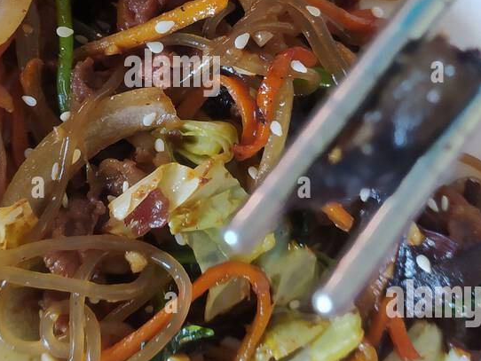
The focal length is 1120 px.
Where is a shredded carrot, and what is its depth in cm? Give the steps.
Location: (197, 291)
Edges: (100, 355), (268, 286)
Size in the image = √((268 - 100)² + (355 - 286)²) = 182 px
Actual size ≈ 4.1 cm
Distance = focal length · actual size / size in the image = 1120 · 4.1 / 182 = 25.2 cm
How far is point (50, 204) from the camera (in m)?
0.25
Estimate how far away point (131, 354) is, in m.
0.25
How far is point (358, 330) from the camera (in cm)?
25.2
